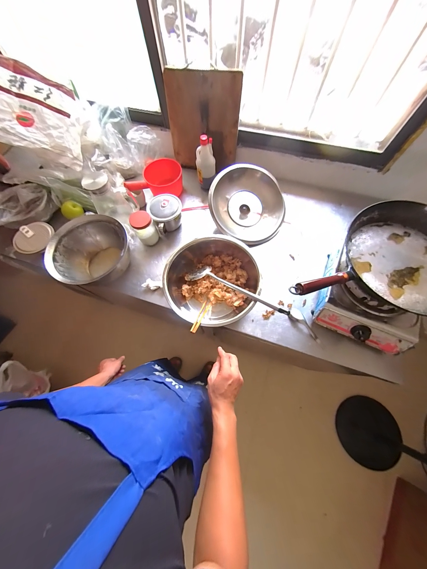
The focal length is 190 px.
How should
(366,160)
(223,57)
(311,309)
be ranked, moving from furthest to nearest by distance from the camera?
(223,57) > (366,160) > (311,309)

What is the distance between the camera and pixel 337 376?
1.321 m

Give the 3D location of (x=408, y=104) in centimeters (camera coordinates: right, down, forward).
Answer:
(75.6, -70.0, 72.3)

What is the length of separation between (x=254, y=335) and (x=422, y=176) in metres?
0.958

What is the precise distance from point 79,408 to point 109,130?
3.540 ft

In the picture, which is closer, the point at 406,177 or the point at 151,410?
the point at 151,410

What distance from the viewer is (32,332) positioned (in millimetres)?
1596

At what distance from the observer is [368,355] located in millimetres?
643

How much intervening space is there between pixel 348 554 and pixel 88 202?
87.65 inches

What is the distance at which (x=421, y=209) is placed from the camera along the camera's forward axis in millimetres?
570

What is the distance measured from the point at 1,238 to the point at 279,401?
1.967m

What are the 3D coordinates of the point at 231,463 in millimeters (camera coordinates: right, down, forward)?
(36, 363, 379)

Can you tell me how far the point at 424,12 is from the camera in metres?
0.553

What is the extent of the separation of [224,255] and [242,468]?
1.543 m

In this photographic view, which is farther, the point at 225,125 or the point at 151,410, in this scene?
the point at 225,125

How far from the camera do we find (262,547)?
1057mm

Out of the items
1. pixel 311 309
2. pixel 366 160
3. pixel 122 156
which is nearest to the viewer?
pixel 311 309

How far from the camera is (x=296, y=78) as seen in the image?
30.04 inches

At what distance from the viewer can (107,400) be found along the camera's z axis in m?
0.301

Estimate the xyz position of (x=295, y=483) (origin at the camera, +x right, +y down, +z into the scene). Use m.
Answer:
(0.519, 1.268, 1.188)

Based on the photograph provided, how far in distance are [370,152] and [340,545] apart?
197.2 centimetres

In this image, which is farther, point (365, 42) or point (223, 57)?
point (223, 57)

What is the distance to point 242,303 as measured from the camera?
694mm
